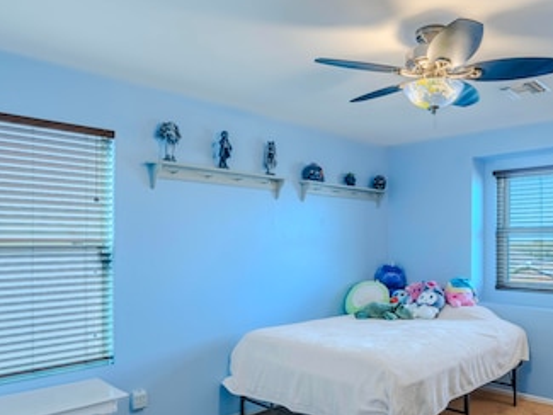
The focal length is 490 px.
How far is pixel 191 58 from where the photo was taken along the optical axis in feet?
9.56

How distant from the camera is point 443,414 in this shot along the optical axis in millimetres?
3542

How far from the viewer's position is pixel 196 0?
2250 mm

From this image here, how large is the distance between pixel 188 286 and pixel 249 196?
2.84 feet

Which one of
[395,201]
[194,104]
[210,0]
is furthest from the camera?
[395,201]

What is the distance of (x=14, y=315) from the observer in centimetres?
292

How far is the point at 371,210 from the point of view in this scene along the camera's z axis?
4920mm

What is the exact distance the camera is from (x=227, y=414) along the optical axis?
3648mm

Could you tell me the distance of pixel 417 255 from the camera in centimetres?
473

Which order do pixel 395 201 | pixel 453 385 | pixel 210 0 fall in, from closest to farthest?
1. pixel 210 0
2. pixel 453 385
3. pixel 395 201

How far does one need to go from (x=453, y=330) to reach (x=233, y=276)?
1.69 m

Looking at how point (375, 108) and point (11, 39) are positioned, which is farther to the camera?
point (375, 108)

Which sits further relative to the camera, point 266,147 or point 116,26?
point 266,147

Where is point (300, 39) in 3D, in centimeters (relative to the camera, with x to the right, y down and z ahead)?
(14, -82, 256)

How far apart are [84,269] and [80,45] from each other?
1.28 meters

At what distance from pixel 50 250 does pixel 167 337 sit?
914 millimetres

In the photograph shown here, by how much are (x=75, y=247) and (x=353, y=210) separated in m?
2.52

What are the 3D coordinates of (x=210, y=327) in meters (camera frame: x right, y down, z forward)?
(-0.47, 0.89, 3.63)

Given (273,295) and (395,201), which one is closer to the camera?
(273,295)

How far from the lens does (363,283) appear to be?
14.9ft

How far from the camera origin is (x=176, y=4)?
2.29m

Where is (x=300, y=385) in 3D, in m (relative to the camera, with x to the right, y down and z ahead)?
(0.16, 1.11, 2.96)

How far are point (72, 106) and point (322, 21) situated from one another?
1.67 m
